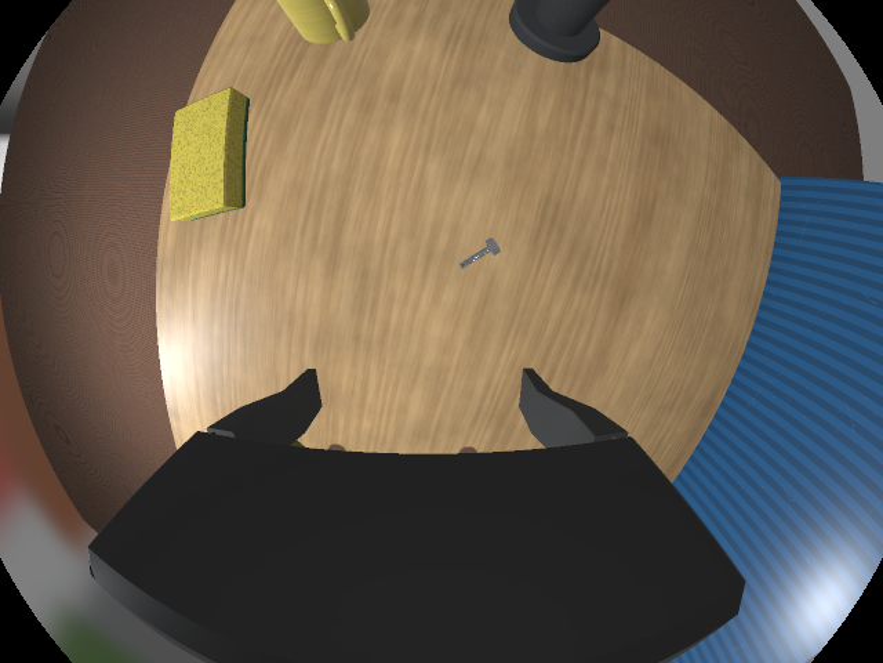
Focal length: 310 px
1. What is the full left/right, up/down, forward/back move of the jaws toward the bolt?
right by 4.6 centimeters, then up by 5.9 centimeters, then forward by 12.8 centimeters
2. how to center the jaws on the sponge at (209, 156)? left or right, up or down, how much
left by 18.8 centimeters, then up by 15.9 centimeters
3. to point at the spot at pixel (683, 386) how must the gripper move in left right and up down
right by 32.9 centimeters, then down by 9.1 centimeters
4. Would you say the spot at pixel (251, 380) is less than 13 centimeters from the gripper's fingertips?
no
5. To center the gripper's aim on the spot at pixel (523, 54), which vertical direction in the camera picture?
up
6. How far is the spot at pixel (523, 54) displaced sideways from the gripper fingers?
right by 8.8 centimeters
